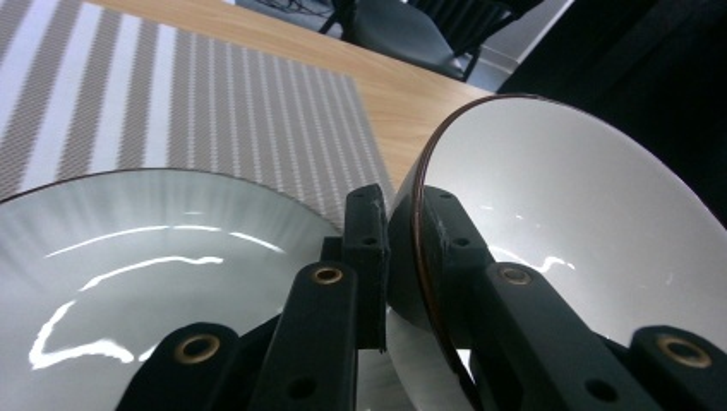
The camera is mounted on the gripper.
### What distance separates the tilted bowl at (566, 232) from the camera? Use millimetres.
184 mm

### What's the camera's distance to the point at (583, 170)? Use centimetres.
17.8 cm

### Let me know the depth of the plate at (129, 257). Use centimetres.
16.2 cm

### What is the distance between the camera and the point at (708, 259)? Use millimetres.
157 mm

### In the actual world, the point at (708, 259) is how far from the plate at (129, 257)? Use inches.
9.8 in

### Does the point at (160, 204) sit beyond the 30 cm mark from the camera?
no

